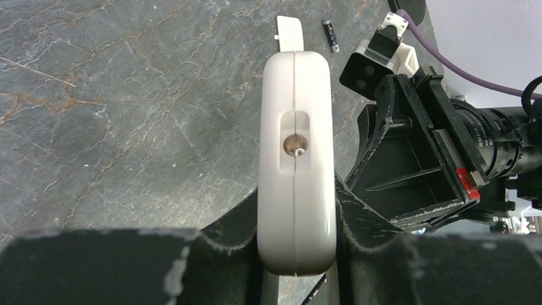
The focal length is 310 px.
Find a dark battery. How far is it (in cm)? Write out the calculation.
Location: (329, 30)
Edges: (326, 21), (336, 52)
Size in the image = sqrt((336 - 326)^2 + (52 - 21)^2) = 33 px
True size: about 4.2 cm
Depth = focal length * true size / size in the image = 310 * 4.2 / 33 = 39.5 cm
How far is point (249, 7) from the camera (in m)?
0.33
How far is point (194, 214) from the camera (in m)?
0.28
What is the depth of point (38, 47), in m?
0.21
